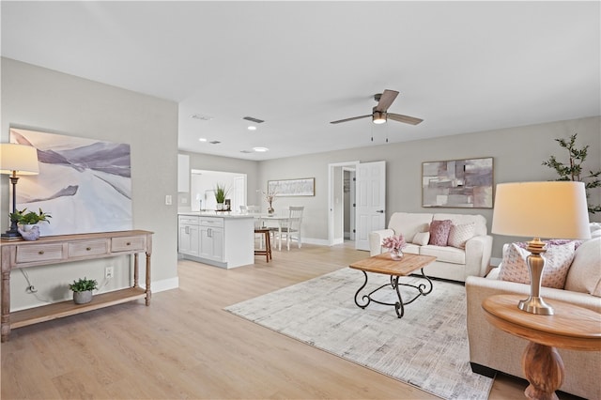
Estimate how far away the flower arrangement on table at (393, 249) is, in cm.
347.1
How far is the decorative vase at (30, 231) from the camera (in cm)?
256.1
